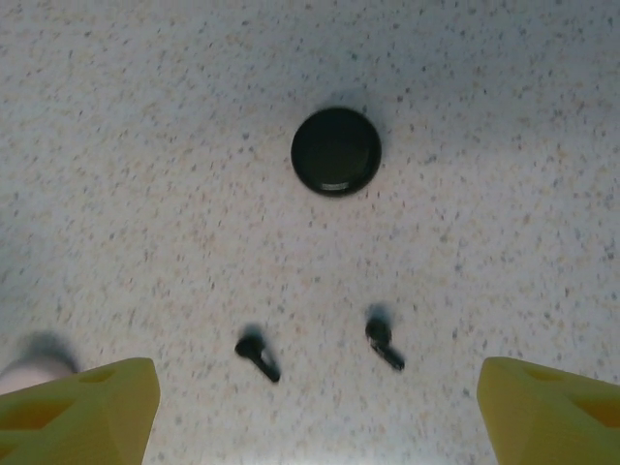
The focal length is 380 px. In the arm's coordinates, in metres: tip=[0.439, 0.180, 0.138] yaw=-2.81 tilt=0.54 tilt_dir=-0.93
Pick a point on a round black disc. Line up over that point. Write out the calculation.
Round black disc: at (336, 144)
Going straight down, the gripper lands at: (355, 308)
Error right in the image ≈ -0.007 m
Error up in the image ≈ 0.088 m
Image right, in the arm's axes = (cos(yaw), sin(yaw)) = (cos(-2.81), sin(-2.81)) = (-0.946, -0.326)
Image up, in the arm's axes = (-sin(yaw), cos(yaw)) = (0.326, -0.946)
Move = error right × image right + error up × image up = -0.007 × (-0.946, -0.326) + 0.088 × (0.326, -0.946) = (0.035, -0.081) m
New position = tip + move = (0.439, 0.180) + (0.035, -0.081) = (0.474, 0.099) m
Length of the move = √(0.035² + (-0.081)²) = 0.088 m
Lined up before moving (within 0.02 m)? 0.088 ≥ 0.02, so no
